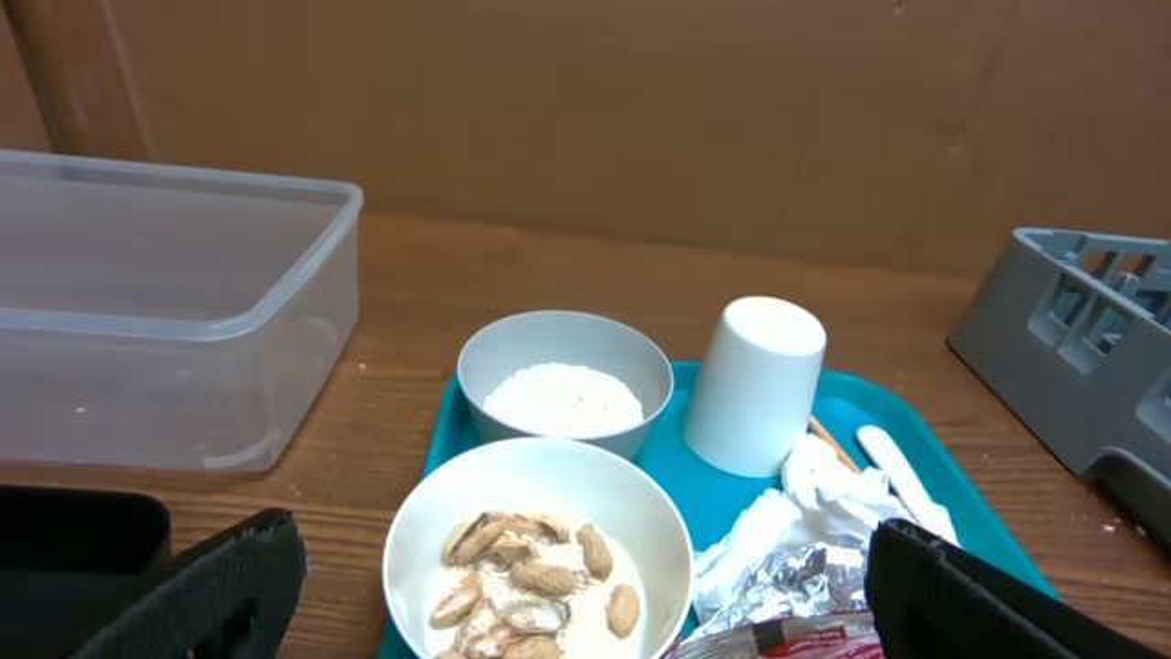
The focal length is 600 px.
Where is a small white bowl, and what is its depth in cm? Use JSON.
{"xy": [558, 476], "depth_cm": 28.2}
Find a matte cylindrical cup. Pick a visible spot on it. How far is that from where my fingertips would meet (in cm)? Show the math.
Where the fingertips would meet: at (582, 542), depth ≈ 9.5 cm
Matte cylindrical cup: at (751, 410), depth ≈ 32.1 cm
Forward = object depth - fingertip depth = 32.1 - 9.5 = 22.6 cm
Right of the fingertips ≈ 8.9 cm
Down from the fingertips ≈ 0.9 cm
Distance = √(forward² + right² + down²) = √(22.6² + 8.9² + 0.9²) = 24.3 cm
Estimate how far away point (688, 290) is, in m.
0.533
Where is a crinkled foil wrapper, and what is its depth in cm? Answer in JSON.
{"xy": [802, 584], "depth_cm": 25.0}
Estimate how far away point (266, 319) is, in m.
0.257
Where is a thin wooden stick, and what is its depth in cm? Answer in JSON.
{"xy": [815, 423], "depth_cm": 36.1}
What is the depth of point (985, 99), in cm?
53.5
